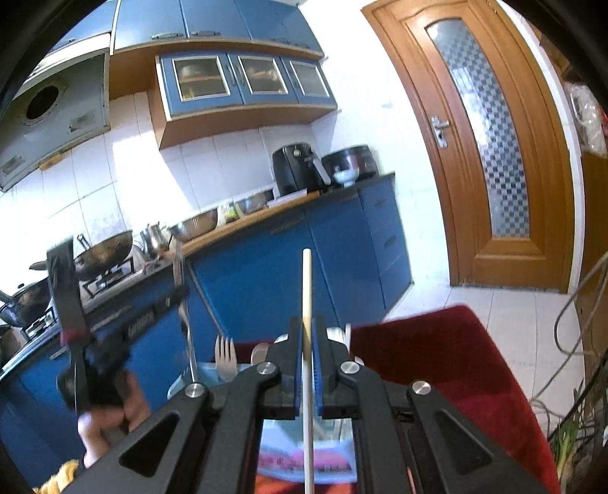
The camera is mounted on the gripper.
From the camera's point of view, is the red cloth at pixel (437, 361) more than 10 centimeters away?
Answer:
Yes
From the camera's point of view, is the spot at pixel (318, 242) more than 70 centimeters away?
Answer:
Yes
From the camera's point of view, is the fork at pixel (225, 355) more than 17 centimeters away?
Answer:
Yes
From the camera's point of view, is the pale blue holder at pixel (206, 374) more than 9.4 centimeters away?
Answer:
Yes
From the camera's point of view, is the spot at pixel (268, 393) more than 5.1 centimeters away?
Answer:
Yes
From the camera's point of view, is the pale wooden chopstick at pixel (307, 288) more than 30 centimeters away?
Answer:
No
